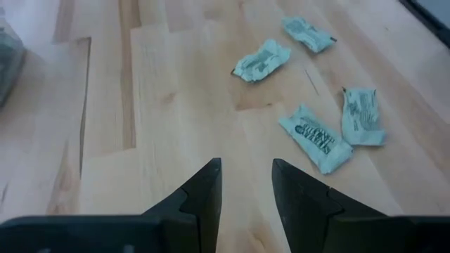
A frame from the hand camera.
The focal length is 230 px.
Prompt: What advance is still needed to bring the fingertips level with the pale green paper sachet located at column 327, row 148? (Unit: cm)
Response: 6.3 cm

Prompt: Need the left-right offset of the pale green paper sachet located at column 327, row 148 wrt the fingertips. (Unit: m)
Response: 0.067 m right

